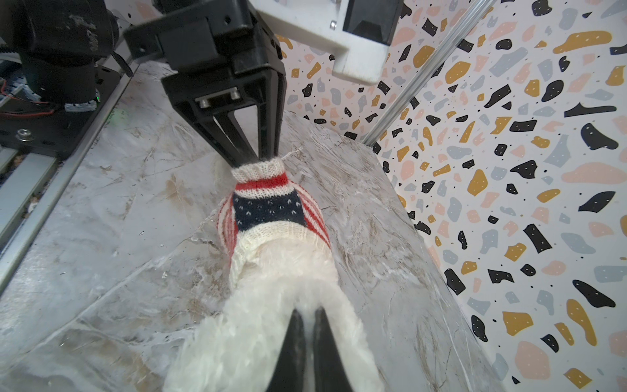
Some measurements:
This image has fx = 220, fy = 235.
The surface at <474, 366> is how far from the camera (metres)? 0.419 m.
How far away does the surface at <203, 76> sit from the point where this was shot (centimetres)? 12.8 cm.
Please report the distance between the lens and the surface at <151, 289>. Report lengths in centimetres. 23.1 cm.
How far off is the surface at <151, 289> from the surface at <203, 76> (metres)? 0.215 m.
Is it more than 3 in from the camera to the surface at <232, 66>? Yep.
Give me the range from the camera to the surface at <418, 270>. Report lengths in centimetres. 51.3 cm.
